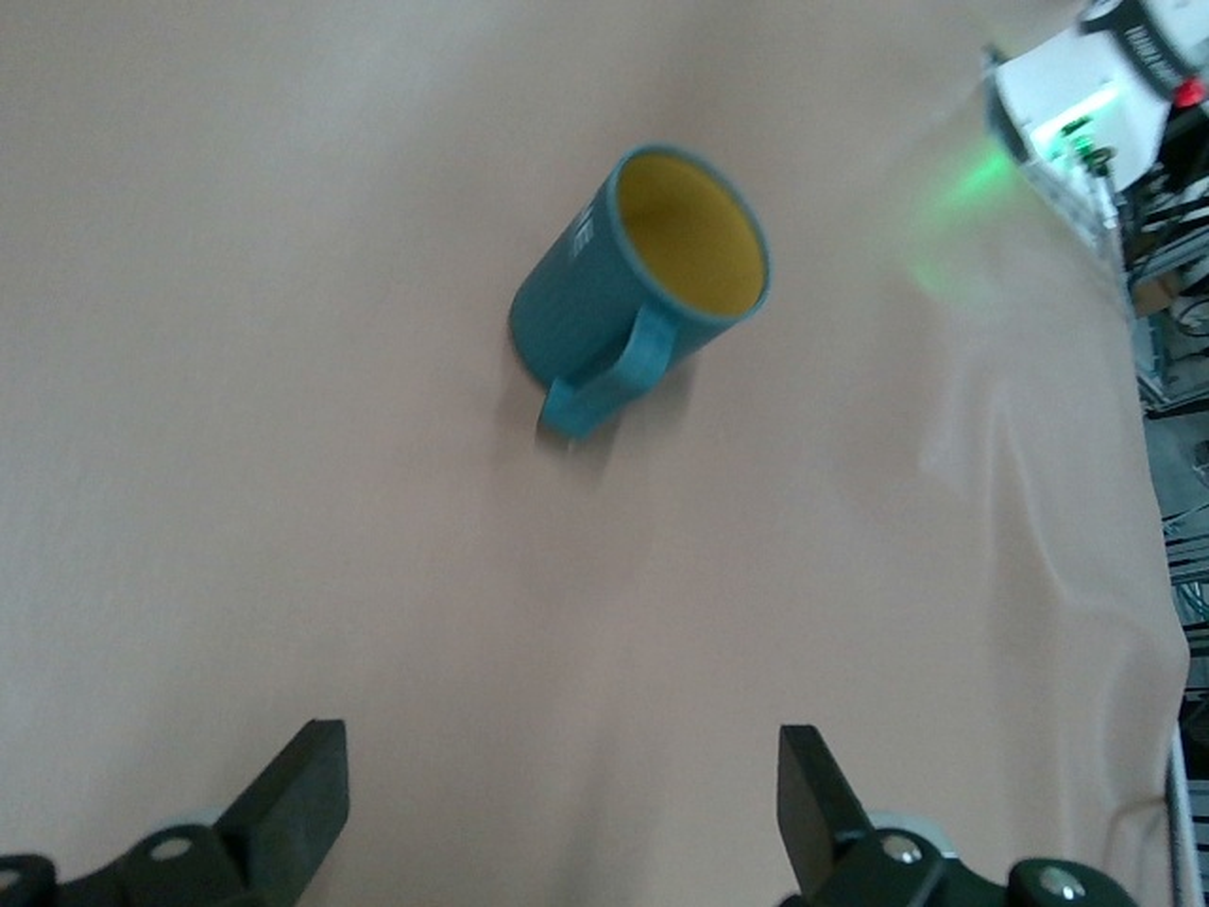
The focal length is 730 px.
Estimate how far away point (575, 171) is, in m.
0.405
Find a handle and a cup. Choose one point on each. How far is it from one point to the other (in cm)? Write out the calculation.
Handle: at (577, 407), depth ≈ 30.2 cm
Cup: at (590, 303), depth ≈ 29.0 cm
Gap across the image ≈ 4.1 cm
Depth gap = 30.2 - 29.0 = 1.2 cm
Straight-line distance = √(gap across the image² + depth gap²) = √(4.1² + 1.2²) = 4.3 cm
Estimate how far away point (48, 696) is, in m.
0.209
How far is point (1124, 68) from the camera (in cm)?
72.0
